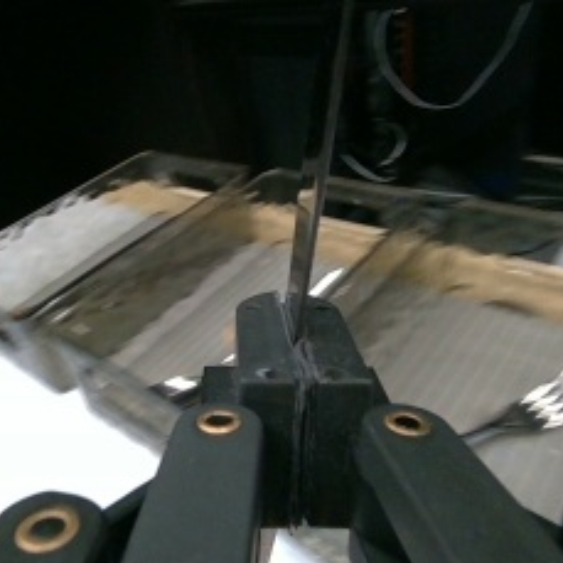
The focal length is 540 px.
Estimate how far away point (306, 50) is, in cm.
132.3
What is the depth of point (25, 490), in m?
0.35
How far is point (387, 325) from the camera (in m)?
0.36
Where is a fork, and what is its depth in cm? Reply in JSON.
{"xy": [554, 397], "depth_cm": 32.9}
